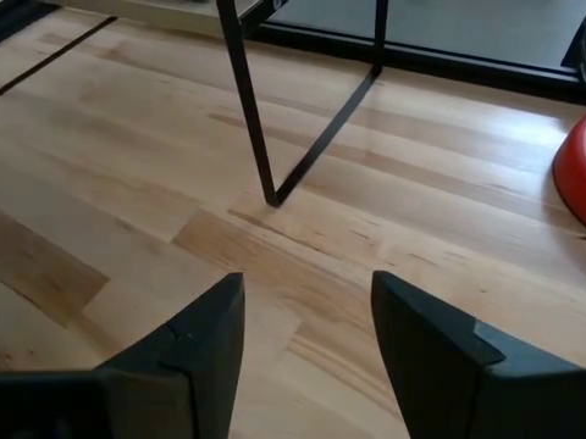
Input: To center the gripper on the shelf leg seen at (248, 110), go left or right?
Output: left
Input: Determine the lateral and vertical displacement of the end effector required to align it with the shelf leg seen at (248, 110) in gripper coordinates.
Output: left 28 millimeters; up 35 millimeters
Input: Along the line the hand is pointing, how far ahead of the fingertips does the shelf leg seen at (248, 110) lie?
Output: 148 millimeters
